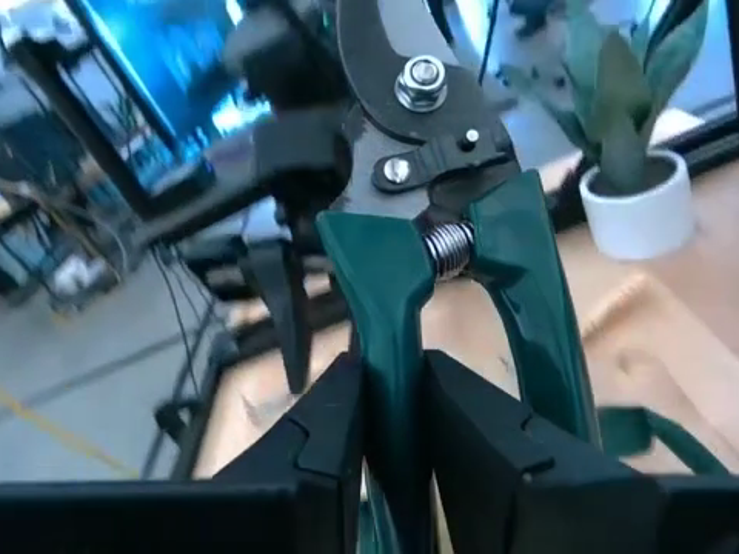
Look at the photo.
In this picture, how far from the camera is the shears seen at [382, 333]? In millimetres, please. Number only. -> 99
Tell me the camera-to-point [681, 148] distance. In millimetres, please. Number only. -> 614
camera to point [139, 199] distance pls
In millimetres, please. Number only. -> 982
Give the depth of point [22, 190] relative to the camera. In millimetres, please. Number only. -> 3889
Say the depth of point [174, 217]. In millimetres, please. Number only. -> 971
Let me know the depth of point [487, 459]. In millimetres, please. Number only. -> 67
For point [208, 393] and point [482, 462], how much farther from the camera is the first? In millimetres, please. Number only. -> 583
